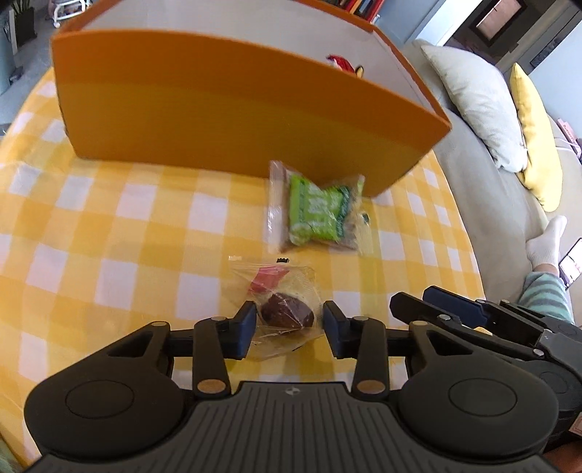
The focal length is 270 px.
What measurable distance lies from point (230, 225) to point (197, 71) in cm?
11.0

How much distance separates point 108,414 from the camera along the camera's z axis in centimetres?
4.1

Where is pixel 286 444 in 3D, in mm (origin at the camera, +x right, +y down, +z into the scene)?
(-1, 39, 43)

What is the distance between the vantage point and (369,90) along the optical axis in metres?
0.148

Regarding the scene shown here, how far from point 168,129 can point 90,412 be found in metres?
0.172

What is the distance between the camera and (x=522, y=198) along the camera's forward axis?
539 mm

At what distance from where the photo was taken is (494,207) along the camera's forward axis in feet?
1.456

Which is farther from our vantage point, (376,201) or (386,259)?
(376,201)

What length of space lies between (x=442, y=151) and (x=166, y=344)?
62.8 centimetres

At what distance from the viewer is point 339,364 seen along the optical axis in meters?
0.182

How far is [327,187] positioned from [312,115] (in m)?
0.079

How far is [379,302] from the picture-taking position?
0.218m

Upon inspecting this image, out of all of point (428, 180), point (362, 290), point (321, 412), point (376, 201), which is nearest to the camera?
point (321, 412)

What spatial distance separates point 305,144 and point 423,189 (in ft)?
0.671

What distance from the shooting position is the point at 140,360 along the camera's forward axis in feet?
0.215

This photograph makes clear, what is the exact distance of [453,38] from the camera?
204.9cm

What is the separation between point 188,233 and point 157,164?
2.59 inches

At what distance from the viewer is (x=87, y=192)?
0.520ft

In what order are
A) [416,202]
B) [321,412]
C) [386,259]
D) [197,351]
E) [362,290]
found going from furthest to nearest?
[416,202] > [386,259] > [362,290] > [197,351] > [321,412]

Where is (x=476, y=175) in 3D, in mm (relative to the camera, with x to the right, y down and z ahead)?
(395, -146, 474)

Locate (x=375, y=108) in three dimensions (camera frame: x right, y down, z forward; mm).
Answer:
(56, -91, 161)

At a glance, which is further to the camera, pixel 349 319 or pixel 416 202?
pixel 416 202

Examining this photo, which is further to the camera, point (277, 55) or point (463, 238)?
point (463, 238)
